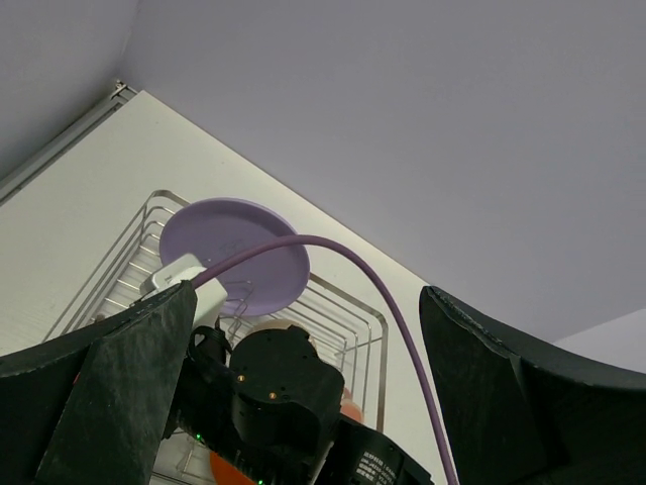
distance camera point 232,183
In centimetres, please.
75.8 centimetres

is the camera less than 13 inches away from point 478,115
No

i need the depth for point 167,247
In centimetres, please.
51.5 centimetres

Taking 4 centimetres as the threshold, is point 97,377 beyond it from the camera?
Yes

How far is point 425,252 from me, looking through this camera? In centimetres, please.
90.6 centimetres

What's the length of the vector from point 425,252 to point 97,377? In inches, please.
34.2 inches

